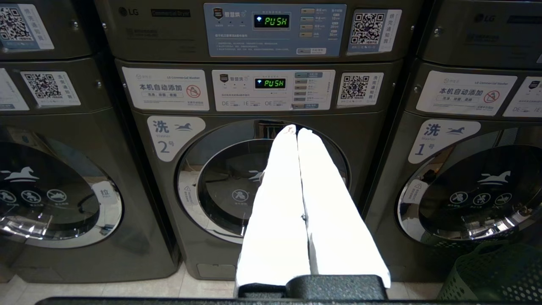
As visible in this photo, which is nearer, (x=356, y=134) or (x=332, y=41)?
(x=332, y=41)

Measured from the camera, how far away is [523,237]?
3.410 feet

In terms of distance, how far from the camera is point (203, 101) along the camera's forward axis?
2.177 ft

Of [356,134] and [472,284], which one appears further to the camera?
[472,284]

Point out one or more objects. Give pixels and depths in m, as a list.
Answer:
- laundry basket (496, 273): 1.175 m

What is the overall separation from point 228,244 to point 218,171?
36.5 cm

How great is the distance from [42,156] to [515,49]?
119.3 centimetres

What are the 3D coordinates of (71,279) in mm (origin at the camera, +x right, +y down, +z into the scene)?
(-851, 524, 1175)

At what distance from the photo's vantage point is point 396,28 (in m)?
0.59

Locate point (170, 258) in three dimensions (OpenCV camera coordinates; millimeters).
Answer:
(-427, 432, 1171)

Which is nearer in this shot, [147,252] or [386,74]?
[386,74]

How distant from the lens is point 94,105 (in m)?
0.69

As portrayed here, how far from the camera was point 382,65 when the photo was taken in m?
0.64

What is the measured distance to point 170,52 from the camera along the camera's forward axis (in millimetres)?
588

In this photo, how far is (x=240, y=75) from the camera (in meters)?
0.62

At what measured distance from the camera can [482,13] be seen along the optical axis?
55.1cm

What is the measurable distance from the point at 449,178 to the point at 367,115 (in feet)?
1.19

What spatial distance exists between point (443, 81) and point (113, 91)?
0.80 meters
